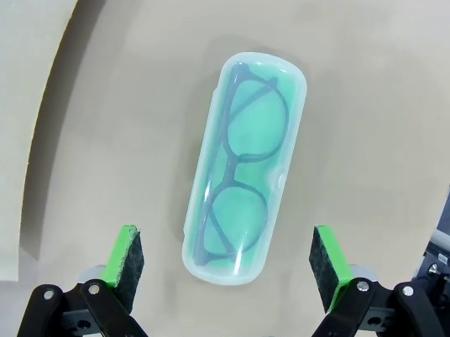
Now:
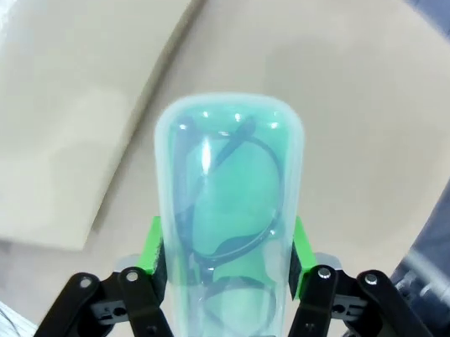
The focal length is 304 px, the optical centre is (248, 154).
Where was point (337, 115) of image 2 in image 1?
[297, 57]
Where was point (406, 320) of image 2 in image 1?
on the gripper
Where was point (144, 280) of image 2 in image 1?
on the gripper
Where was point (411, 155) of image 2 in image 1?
[412, 95]
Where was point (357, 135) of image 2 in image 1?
[332, 79]
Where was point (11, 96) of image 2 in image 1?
out of view
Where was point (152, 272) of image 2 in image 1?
on the gripper
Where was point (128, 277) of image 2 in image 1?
on the gripper
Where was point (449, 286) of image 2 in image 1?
out of view
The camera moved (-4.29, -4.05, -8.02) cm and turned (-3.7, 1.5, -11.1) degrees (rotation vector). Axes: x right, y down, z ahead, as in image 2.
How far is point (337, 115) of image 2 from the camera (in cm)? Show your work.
Same point in image 1: (297, 57)
Lens distortion: too large to triangulate
Depth: about 29.8 cm
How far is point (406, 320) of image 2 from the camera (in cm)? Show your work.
Same point in image 1: it moves with the camera, so can't triangulate
Depth: about 7.9 cm
